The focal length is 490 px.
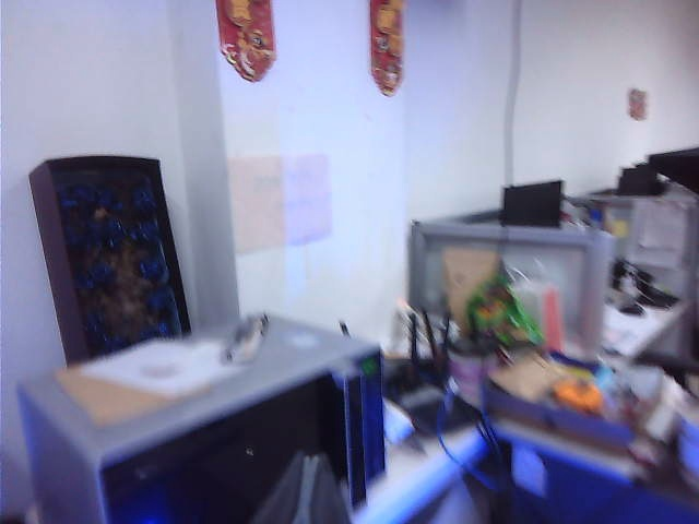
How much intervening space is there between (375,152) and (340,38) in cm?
29.8

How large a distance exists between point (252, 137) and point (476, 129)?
121.2cm

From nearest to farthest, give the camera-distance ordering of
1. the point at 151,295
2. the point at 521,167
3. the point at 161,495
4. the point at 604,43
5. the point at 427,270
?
the point at 161,495 < the point at 151,295 < the point at 427,270 < the point at 521,167 < the point at 604,43

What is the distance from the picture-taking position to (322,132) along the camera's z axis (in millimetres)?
1226

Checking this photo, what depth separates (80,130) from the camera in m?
1.008

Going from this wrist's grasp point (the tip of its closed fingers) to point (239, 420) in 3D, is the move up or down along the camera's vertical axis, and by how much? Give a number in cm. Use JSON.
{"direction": "down", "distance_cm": 16.2}

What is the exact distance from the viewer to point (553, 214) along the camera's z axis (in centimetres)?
203.9

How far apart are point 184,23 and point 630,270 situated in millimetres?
2116

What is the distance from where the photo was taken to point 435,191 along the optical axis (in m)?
1.864

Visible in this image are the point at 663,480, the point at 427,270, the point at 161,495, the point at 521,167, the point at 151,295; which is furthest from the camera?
the point at 521,167

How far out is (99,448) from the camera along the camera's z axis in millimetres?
536

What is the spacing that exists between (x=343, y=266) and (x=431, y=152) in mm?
720

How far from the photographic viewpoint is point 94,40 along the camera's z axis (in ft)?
3.314

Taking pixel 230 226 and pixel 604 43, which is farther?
pixel 604 43

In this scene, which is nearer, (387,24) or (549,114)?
(387,24)

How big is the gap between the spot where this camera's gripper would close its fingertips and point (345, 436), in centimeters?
69.3

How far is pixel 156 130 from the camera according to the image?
1121 mm

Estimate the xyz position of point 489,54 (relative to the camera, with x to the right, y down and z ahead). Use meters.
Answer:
(0.536, -0.857, 2.040)

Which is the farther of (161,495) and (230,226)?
(230,226)

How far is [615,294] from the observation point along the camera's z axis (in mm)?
2157

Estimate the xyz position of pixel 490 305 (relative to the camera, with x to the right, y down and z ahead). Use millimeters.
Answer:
(361, 115, 1357)

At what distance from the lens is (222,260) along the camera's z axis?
1137 mm

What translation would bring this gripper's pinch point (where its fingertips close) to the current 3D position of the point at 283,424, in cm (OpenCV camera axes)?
(-9.5, 18.4, 58.8)

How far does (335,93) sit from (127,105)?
1.576ft

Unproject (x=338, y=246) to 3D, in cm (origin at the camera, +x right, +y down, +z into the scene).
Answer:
(-5.6, -4.5, 130.8)

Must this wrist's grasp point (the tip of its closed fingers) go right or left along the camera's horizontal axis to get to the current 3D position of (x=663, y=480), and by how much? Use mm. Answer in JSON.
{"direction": "right", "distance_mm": 538}

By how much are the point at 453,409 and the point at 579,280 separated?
54.7 centimetres
